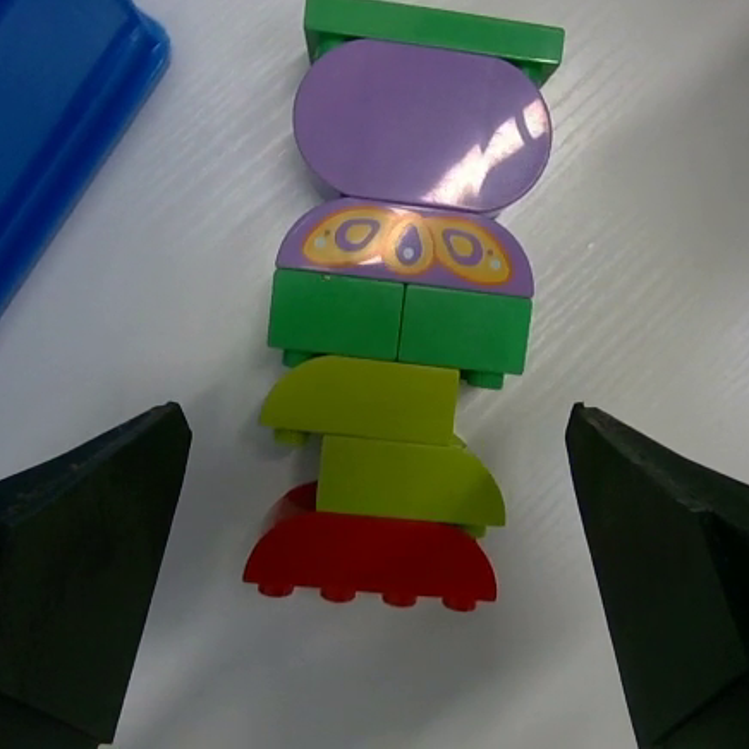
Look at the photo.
In the left-right direction, the blue tray at (4, 54) is displaced from the claw by 7.0 cm left.
The sideways correction needed to align the end effector with the green brick at (335, 18) is 0.9 cm left.
Looking down the gripper's axis, the fingertips are behind the green brick at (335, 18) by 7.9 cm.
